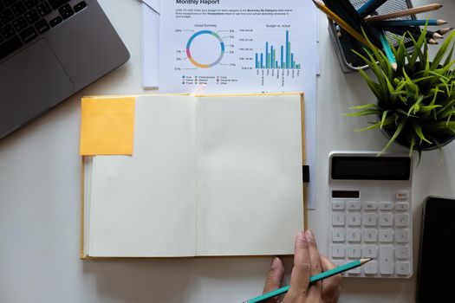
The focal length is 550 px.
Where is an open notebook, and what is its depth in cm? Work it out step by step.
Position in the image: (198, 178)
Opposite edges: (83, 206), (302, 154)
Apparent size = sqrt((302 - 83)^2 + (206 - 154)^2) = 225 px
Real size: about 30.3 cm
Depth = focal length * real size / apparent size = 550 * 30.3 / 225 = 74.1 cm
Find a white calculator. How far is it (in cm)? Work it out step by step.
Position in the image: (371, 213)
Opposite edges: (364, 152), (379, 277)
Apparent size = sqrt((379 - 364)^2 + (277 - 152)^2) = 126 px
Real size: about 16.7 cm
Depth = focal length * real size / apparent size = 550 * 16.7 / 126 = 72.9 cm
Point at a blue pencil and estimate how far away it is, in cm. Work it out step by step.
Position in the image: (408, 22)
Opposite edges: (371, 23), (446, 22)
Apparent size = sqrt((446 - 371)^2 + (23 - 22)^2) = 75 px
Real size: about 9.3 cm
Depth = focal length * real size / apparent size = 550 * 9.3 / 75 = 68.2 cm
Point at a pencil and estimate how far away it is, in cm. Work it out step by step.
Position in the image: (404, 12)
Opposite edges: (365, 20), (441, 5)
Apparent size = sqrt((441 - 365)^2 + (20 - 5)^2) = 77 px
Real size: about 9.2 cm
Depth = focal length * real size / apparent size = 550 * 9.2 / 77 = 65.7 cm
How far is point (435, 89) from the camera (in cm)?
62.6
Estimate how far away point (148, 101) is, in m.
0.744
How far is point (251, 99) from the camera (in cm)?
74.1
